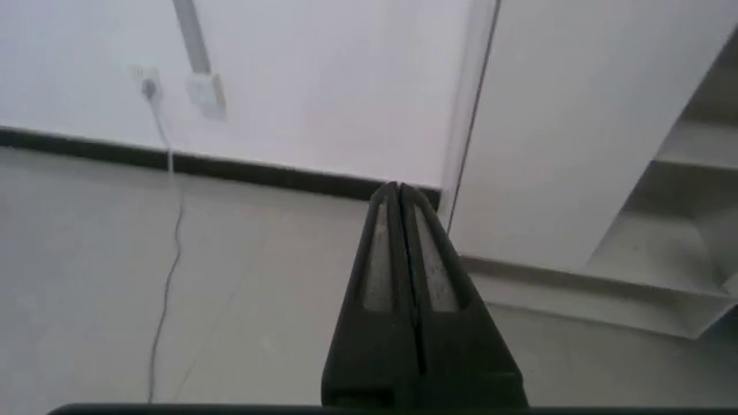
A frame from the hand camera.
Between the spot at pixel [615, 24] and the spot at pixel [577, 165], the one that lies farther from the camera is the spot at pixel [577, 165].
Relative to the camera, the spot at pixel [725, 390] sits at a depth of 0.659 m.
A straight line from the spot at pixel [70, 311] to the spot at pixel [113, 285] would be 0.089 m long.
